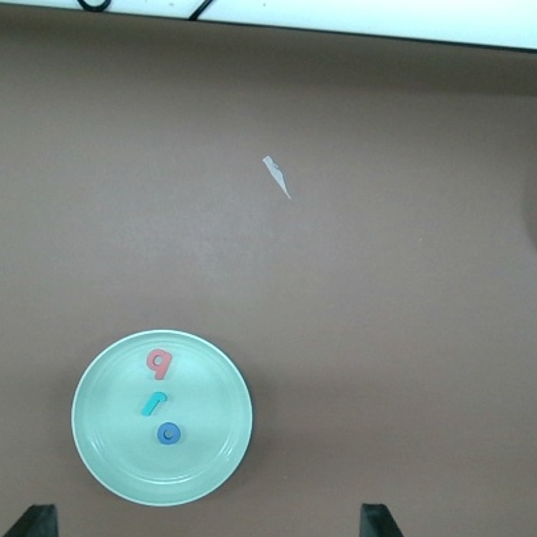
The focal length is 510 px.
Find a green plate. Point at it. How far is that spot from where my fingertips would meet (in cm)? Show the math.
Where the fingertips would meet: at (210, 515), depth ≈ 16.4 cm
Green plate: at (161, 408), depth ≈ 58.5 cm
Ahead = object depth - fingertip depth = 58.5 - 16.4 = 42.1 cm
Right of the fingertips ≈ -8.2 cm
Down from the fingertips ≈ 3.6 cm
Straight-line distance = sqrt(ahead^2 + right^2 + down^2) = sqrt(42.1^2 + (-8.2)^2 + 3.6^2) = 43.0 cm
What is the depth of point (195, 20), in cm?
56.2
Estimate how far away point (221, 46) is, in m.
0.569
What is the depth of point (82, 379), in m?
0.557
